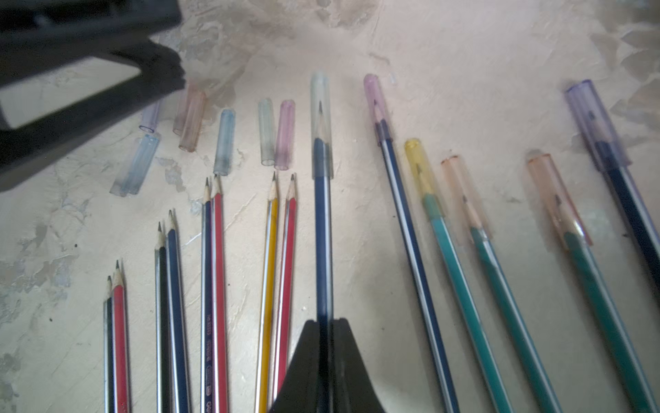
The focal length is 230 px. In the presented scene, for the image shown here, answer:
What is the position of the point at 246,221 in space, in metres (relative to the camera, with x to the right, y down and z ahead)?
(-0.056, 0.011, 0.163)

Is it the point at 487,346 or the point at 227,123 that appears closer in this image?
the point at 487,346

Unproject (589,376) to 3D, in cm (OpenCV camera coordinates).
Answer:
(12.3, 7.5, 10.8)

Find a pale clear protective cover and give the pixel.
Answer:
(320,118)

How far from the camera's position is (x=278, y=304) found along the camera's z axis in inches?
5.54

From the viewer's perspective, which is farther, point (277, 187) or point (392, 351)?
point (277, 187)

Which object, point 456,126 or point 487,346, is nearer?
point 487,346

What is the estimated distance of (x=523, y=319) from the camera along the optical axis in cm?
11.7

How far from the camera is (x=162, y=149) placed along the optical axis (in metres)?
0.193

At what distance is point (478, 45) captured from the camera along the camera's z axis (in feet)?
0.495

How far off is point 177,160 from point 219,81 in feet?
0.232

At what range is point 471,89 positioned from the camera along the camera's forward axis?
146mm

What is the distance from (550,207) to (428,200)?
0.061m

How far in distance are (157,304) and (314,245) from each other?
11.5 cm

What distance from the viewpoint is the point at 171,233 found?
0.168 m

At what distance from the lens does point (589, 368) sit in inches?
4.27

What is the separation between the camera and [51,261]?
196 millimetres

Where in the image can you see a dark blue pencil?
(321, 232)

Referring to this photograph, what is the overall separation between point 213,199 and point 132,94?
0.076m
